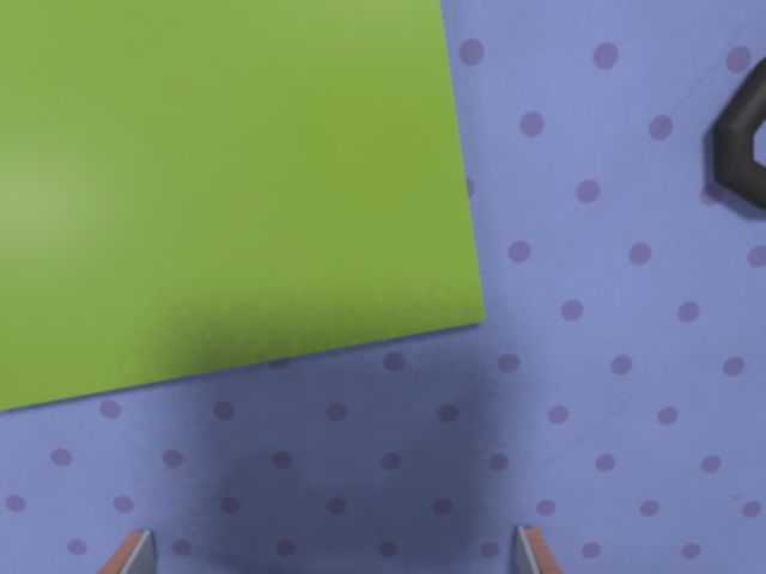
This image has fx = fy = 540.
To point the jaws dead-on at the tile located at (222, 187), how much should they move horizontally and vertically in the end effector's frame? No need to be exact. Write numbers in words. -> left by two centimetres, up by seven centimetres
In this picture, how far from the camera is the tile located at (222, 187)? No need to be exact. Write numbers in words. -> eight centimetres
